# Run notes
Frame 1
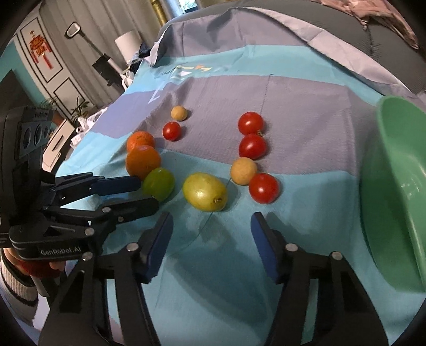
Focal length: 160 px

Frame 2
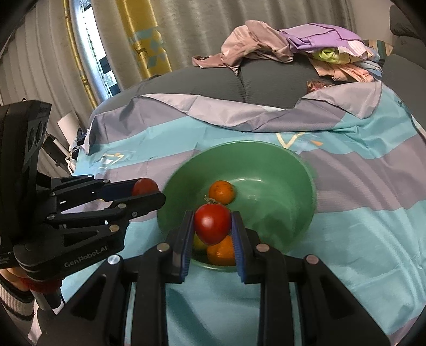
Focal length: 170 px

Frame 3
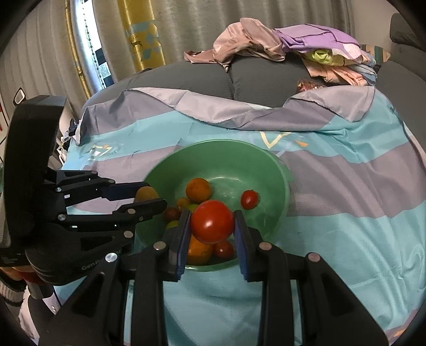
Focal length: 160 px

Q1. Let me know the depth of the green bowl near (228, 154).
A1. 27.0 centimeters

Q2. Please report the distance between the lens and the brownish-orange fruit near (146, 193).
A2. 16.0 centimeters

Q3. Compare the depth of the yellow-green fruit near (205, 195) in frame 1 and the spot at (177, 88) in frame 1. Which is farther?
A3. the spot at (177, 88) in frame 1

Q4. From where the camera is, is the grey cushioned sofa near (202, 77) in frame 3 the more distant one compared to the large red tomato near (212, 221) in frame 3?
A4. yes

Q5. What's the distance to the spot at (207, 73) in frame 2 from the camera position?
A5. 50.9 centimeters

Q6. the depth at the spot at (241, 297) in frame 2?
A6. 15.4 centimeters

